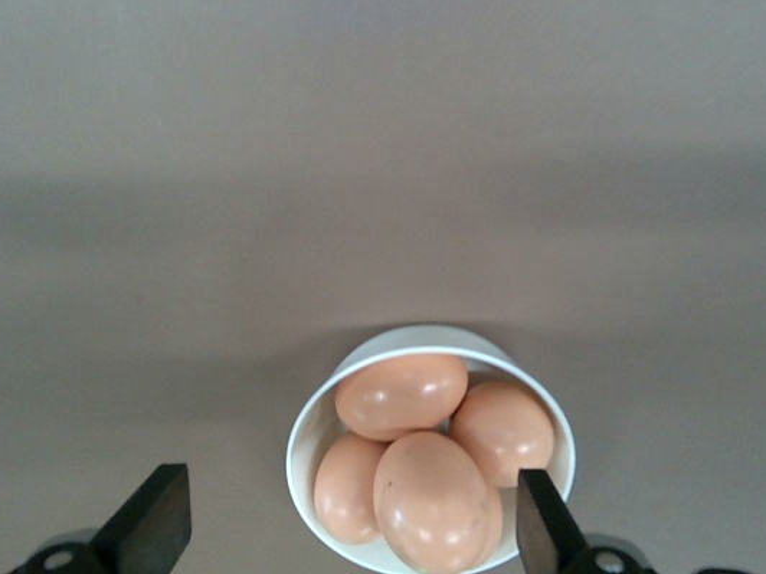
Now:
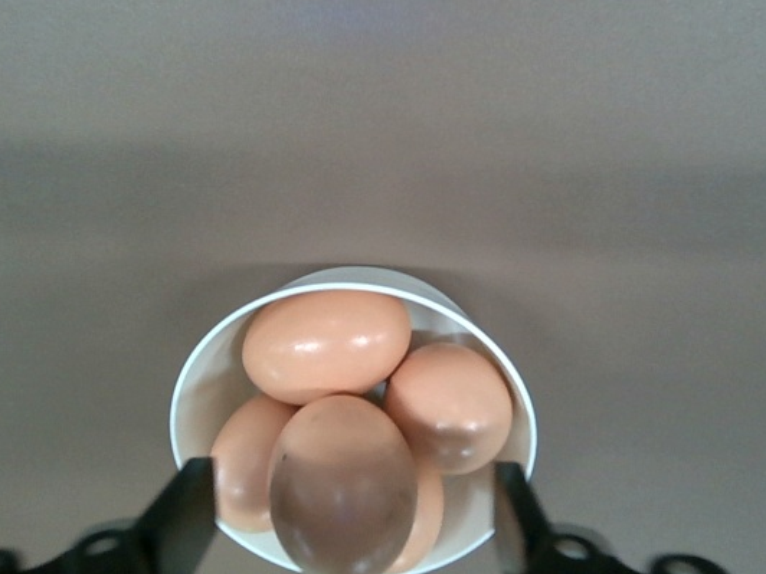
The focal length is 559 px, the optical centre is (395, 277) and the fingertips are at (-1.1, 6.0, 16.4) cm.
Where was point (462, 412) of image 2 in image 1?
[515, 438]
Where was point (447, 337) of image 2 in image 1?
[495, 377]
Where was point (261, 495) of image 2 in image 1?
[363, 514]
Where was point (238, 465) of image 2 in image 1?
[341, 492]
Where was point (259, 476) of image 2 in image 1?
[361, 500]
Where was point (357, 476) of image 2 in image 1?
[447, 495]
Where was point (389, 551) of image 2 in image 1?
[476, 549]
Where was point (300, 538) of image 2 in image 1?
[406, 544]
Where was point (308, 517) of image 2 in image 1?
[413, 527]
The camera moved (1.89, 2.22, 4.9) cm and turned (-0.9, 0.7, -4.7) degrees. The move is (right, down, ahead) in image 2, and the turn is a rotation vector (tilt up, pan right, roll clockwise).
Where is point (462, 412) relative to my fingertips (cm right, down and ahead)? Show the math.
Same point in image 1: (515, 438)
Lens distortion: small
With the camera's turn undone = (515, 438) rotated by (0.9, -0.7, 4.7) degrees = (494, 437)
Disparity in x = 494 - 462 = 32 px
Pixels from centre = 494 - 395 = 99 px
Depth = (focal length * move right - pixels from centre * move ahead) / disparity = (559 * 1.89 - 99 * 4.9) / 32 = (1056.51 - 485.1) / 32 = 571.41 / 32 = 17.9 cm
Right of the camera = (x - centre x) * depth / focal length = (462 - 395) * 17.9 / 559 = 2.1 cm
Down from the camera = (y - centre y) * depth / focal length = (412 - 277) * 17.9 / 559 = 4.3 cm
Offset = (right, down, depth) - fingertips = (2.1, 4.3, 17.9) - (-1.1, 6.0, 16.4) = (3.2, -1.7, 1.5) cm
Between the fingers? no
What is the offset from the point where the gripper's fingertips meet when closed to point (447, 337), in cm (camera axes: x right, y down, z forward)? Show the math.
Same point in image 1: (495, 377)
Lens distortion: small
With the camera's turn undone = (495, 377) rotated by (0.9, -0.7, 4.7) degrees = (480, 375)
Disparity in y = 375 - 337 = 38 px
Pixels from centre = 375 - 277 = 98 px
Depth = (focal length * move down - pixels from centre * move ahead) / disparity = (559 * 2.22 - 98 * 4.9) / 38 = (1240.98 - 480.2) / 38 = 760.78 / 38 = 20.0 cm
Right of the camera = (x - centre x) * depth / focal length = (447 - 395) * 20.0 / 559 = 1.9 cm
Down from the camera = (y - centre y) * depth / focal length = (337 - 277) * 20.0 / 559 = 2.1 cm
Offset = (right, down, depth) - fingertips = (1.9, 2.1, 20.0) - (-1.1, 6.0, 16.4) = (3.0, -3.9, 3.6) cm
Between the fingers? no
